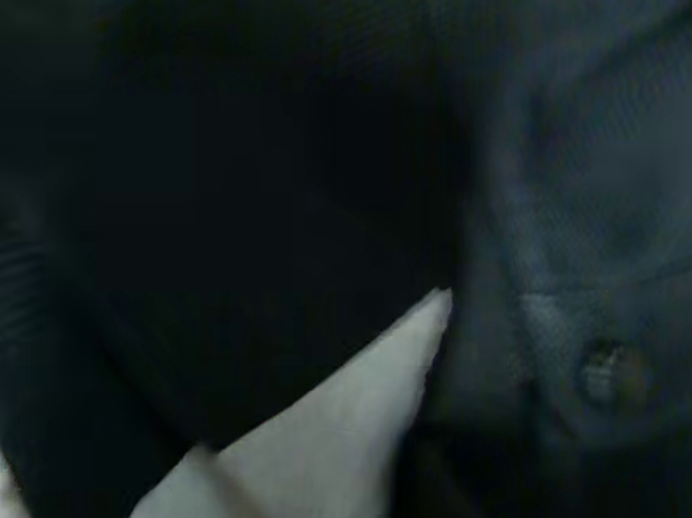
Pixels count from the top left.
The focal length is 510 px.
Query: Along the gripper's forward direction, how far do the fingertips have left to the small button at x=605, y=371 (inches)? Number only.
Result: 0.8
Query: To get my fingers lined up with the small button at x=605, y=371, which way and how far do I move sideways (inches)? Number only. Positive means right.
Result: 2.7
